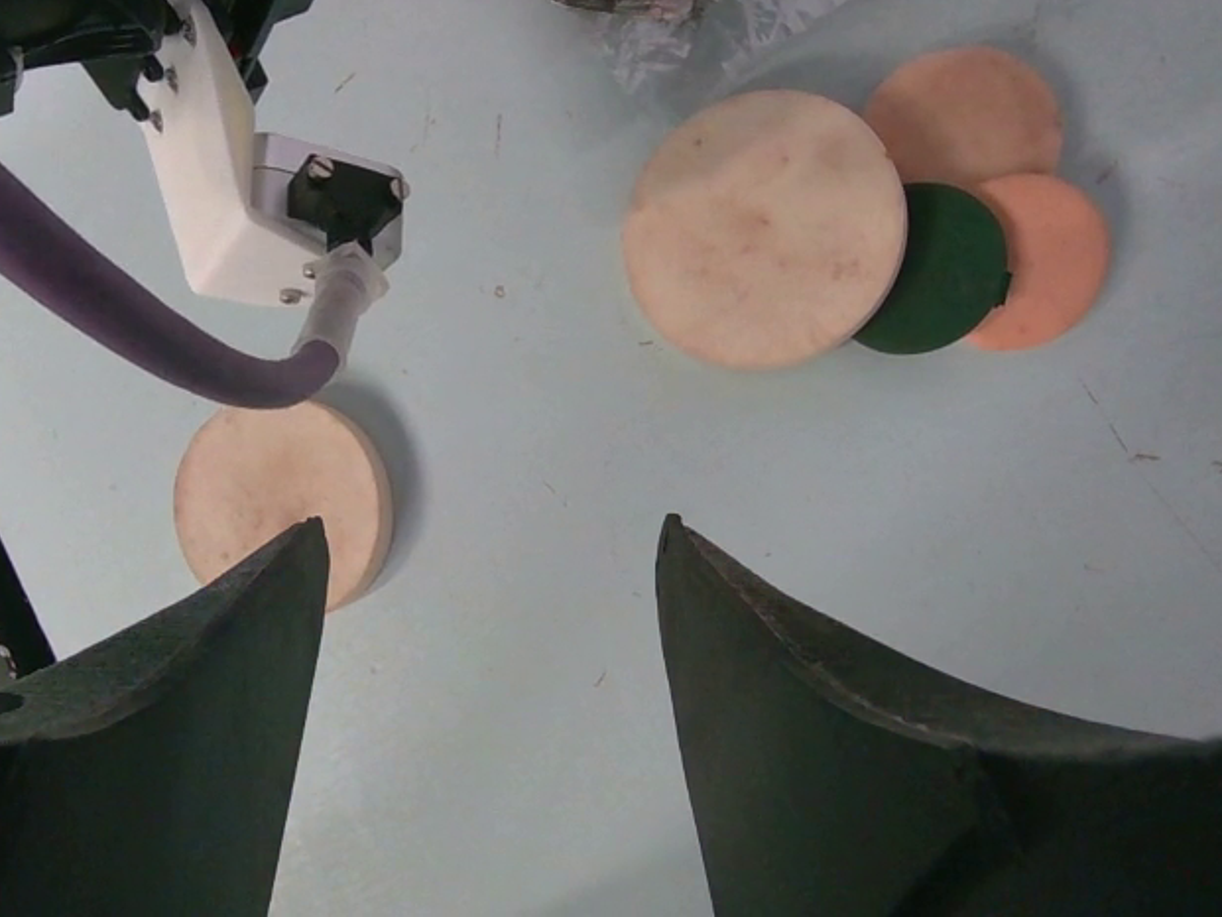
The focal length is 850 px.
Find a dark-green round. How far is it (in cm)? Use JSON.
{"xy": [937, 268], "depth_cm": 25.4}
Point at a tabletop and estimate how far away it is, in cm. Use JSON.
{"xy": [837, 565], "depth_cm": 28.1}
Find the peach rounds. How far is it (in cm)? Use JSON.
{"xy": [963, 111], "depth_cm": 25.9}
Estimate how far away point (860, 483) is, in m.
0.279
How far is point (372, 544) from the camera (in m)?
0.311
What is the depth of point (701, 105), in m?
0.291
